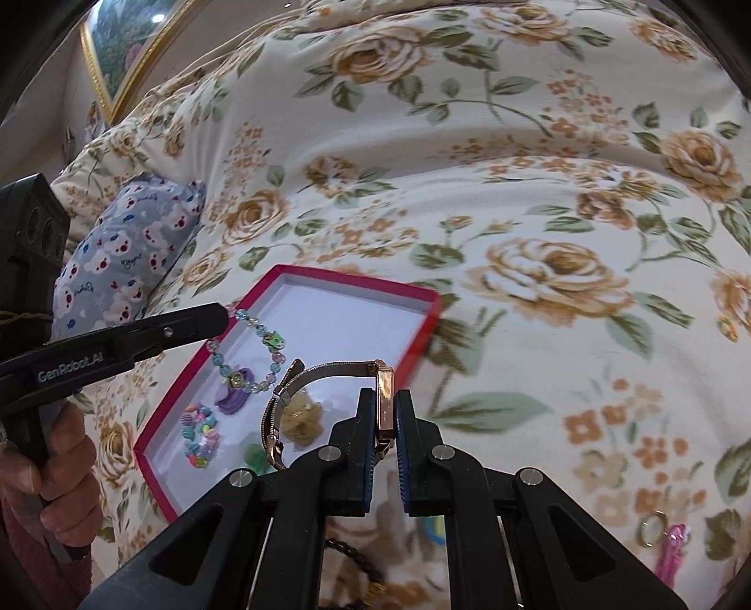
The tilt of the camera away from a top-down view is 48°.
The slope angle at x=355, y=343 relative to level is 4°.
